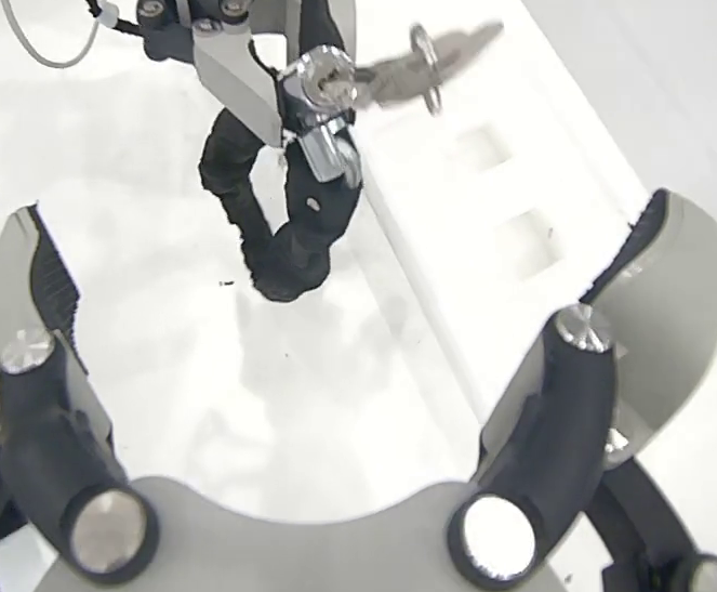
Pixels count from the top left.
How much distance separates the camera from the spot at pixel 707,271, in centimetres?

9.1 cm, roughly.

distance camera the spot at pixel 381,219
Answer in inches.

About 18.1 in from the camera.

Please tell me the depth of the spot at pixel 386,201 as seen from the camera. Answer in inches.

About 16.7 in from the camera.

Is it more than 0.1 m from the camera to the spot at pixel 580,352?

No.

